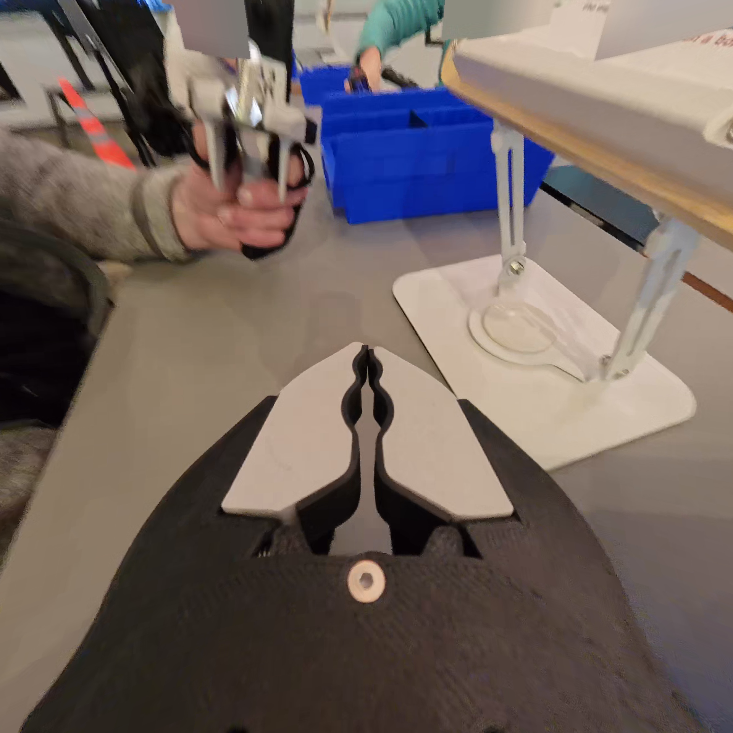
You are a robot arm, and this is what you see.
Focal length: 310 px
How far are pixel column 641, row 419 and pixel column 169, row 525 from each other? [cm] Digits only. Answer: 28.1
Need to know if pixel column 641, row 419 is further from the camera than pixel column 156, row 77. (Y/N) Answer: N
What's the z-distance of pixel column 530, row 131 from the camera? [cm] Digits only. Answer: 15.9
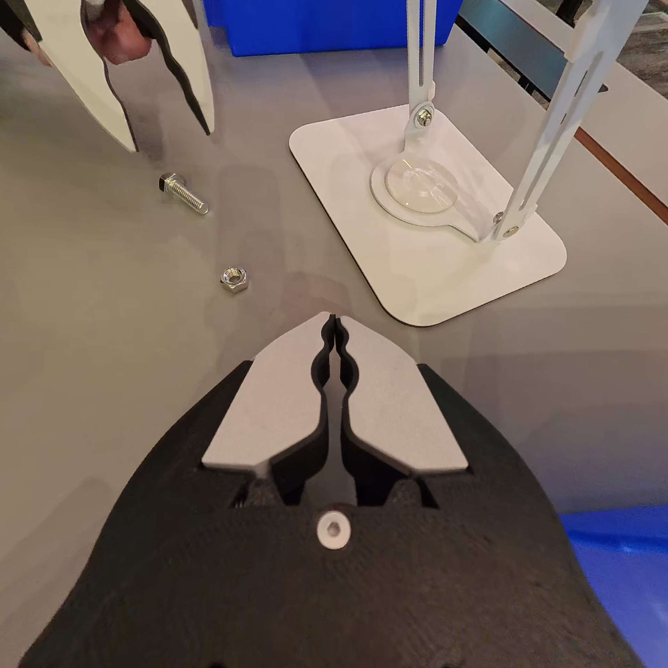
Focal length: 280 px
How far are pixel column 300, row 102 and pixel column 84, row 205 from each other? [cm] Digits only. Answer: 22.1
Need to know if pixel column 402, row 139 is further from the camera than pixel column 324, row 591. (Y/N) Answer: Y
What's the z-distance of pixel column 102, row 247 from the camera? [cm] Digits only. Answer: 19.9
